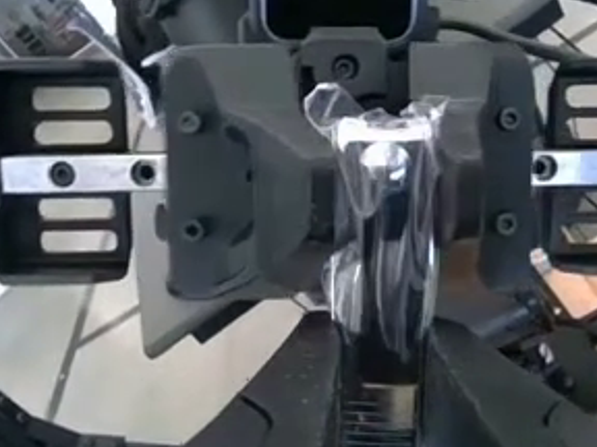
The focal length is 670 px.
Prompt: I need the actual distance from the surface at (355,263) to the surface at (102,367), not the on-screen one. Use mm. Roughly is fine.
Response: approx 2973 mm

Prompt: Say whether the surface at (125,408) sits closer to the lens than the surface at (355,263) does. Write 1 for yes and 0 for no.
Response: 0

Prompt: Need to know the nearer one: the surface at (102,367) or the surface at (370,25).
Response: The surface at (370,25).

